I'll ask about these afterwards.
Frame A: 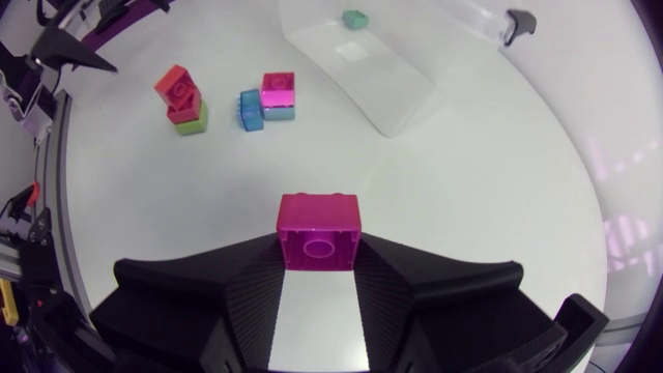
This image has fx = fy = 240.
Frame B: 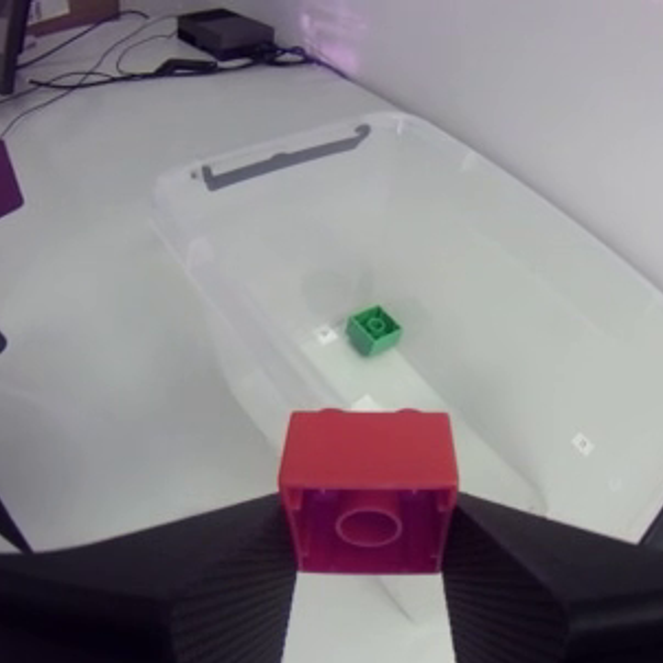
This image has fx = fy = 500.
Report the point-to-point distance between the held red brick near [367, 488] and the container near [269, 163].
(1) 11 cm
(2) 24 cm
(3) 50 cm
(2) 24 cm
